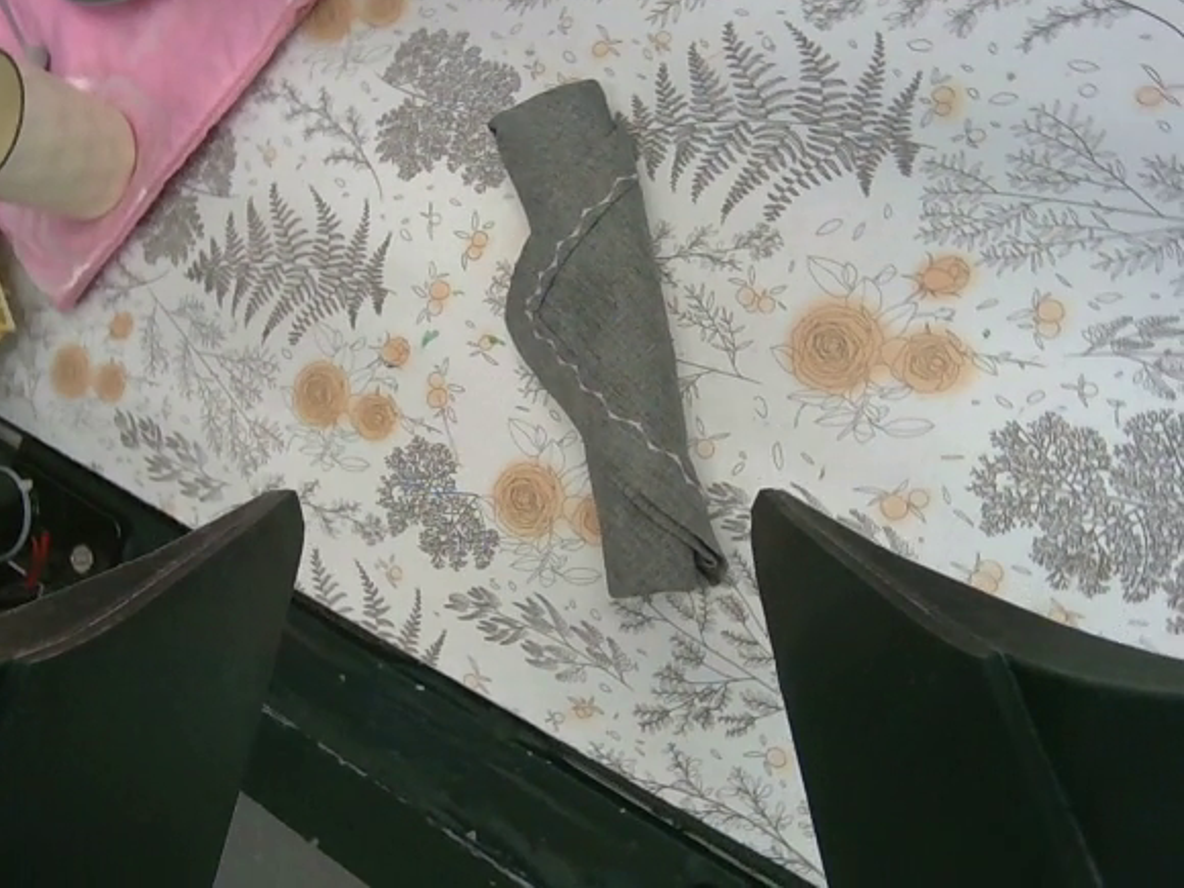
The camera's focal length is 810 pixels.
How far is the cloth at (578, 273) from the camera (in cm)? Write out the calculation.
Real span ≈ 25.0 cm
Edge pixels: (540, 97), (649, 593)
Apparent span = sqrt((649 - 540)^2 + (593 - 97)^2) = 508 px
Distance from the camera = focal length * real span / apparent span = 810 * 25.0 / 508 = 39.9 cm
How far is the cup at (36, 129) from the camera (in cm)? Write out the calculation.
Real span ≈ 8.1 cm
Edge pixels: (4, 198), (60, 80)
Apparent span = sqrt((60 - 4)^2 + (198 - 80)^2) = 131 px
Distance from the camera = focal length * real span / apparent span = 810 * 8.1 / 131 = 50.1 cm
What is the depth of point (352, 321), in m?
0.477
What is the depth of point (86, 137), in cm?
50.9
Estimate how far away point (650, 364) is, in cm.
37.5
